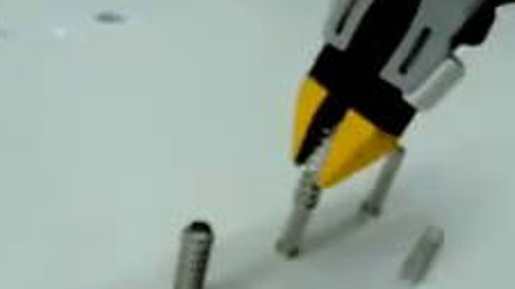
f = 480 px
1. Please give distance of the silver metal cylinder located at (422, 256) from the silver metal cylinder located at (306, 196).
Around 10cm, point to point.
